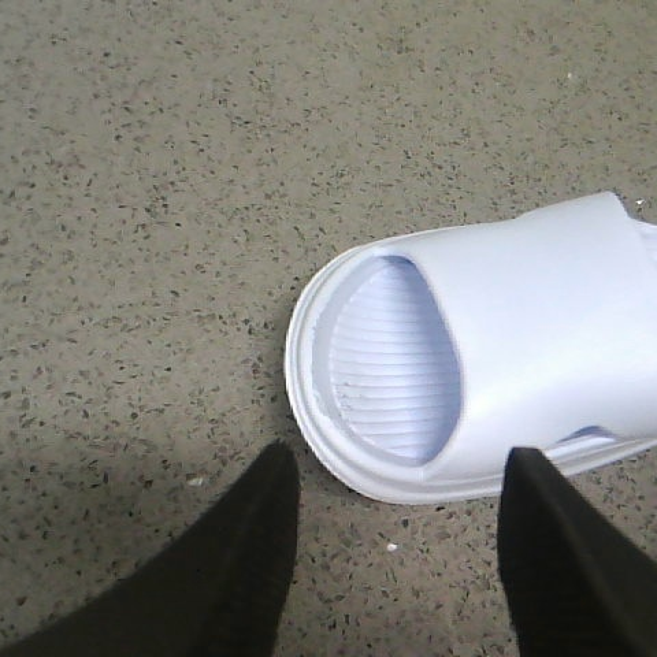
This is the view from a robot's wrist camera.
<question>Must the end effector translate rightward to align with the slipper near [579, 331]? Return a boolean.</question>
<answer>True</answer>
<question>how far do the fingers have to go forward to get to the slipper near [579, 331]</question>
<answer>4.0 in</answer>
